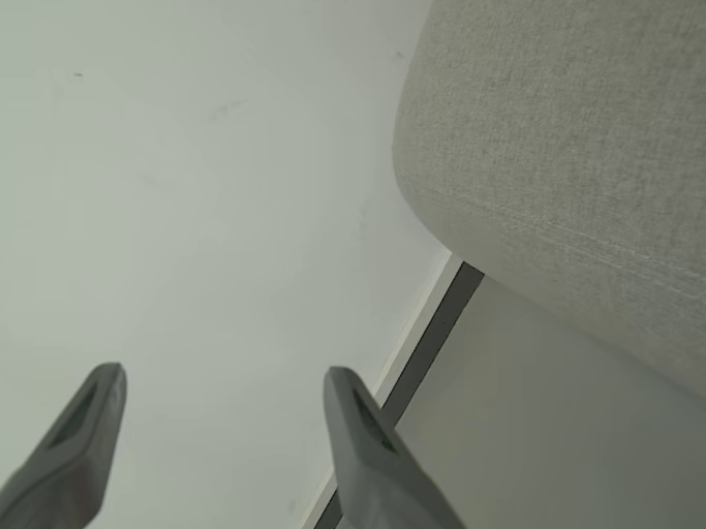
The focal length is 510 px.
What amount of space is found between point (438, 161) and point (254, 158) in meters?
0.34

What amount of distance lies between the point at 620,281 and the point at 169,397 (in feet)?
2.05

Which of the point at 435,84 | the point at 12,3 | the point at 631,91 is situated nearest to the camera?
the point at 631,91

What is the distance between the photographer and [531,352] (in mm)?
689

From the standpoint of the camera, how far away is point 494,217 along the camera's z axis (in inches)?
12.53

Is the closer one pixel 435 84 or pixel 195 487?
pixel 435 84

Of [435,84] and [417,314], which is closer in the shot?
[435,84]

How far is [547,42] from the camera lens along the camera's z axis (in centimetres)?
27.7

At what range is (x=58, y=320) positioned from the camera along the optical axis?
61.1 cm

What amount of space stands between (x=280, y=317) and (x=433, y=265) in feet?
0.77

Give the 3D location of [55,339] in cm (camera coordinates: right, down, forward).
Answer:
(-40.4, 9.6, 61.7)

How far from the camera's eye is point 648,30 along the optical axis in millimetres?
226

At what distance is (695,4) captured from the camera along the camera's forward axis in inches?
8.26

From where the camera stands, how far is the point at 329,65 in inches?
25.44

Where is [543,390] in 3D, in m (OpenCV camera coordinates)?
(0.226, 0.154, 0.655)

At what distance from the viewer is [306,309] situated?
73.4 centimetres

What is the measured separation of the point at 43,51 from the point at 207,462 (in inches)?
24.17
